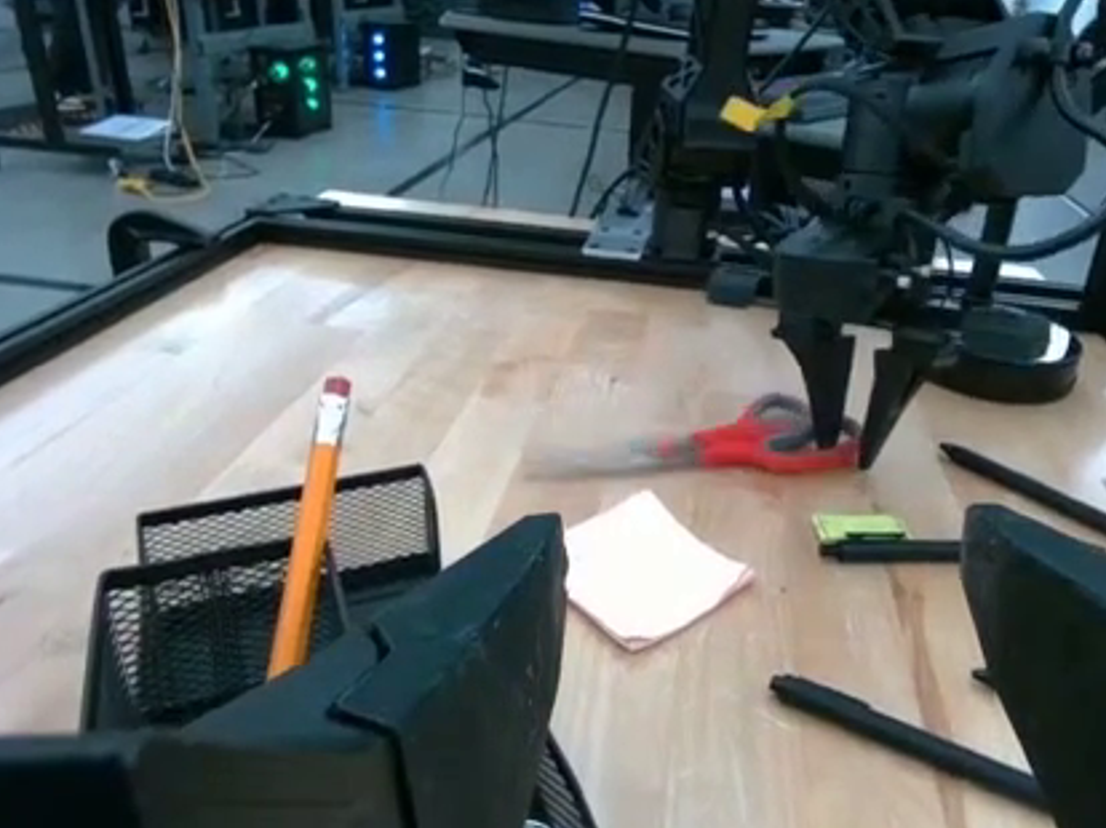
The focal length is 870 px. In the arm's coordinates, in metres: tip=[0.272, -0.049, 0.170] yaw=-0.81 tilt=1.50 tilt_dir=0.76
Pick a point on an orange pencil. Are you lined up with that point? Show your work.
Orange pencil: at (305, 524)
Going straight down, the gripper lands: below the image
Offset right in the image ≈ -0.101 m
Offset up in the image ≈ 0.097 m
Image right, in the arm's axes = (cos(yaw), sin(yaw)) = (cos(-0.81), sin(-0.81)) = (0.689, -0.724)
Image up, in the arm's axes = (-sin(yaw), cos(yaw)) = (0.724, 0.689)
Move = offset right · image right + offset up · image up = -0.101 · (0.689, -0.724) + 0.097 · (0.724, 0.689) = (0.001, 0.140) m
New position = tip + move = (0.272, -0.049) + (0.001, 0.140) = (0.273, 0.091) m
Length of the move = √(0.001² + 0.140²) = 0.140 m
Lined up (within 0.02 m)? 0.140 ≥ 0.02, so no
